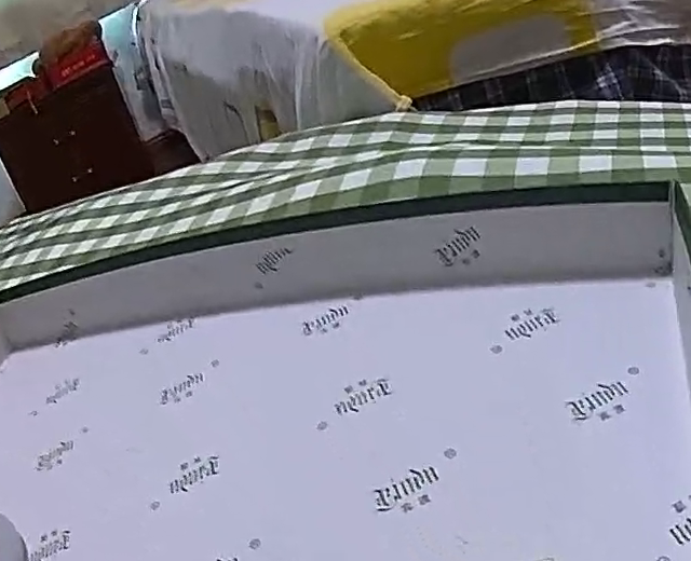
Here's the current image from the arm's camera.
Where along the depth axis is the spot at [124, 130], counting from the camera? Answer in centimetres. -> 209.7 centimeters
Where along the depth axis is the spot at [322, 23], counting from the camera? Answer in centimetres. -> 48.2 centimeters
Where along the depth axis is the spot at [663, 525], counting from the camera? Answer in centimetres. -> 13.4 centimeters
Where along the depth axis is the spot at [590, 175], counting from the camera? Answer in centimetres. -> 27.7 centimeters
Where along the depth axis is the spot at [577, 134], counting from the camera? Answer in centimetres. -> 38.7 centimeters
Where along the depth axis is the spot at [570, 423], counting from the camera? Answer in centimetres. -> 17.0 centimeters
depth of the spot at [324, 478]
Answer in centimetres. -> 18.3 centimeters
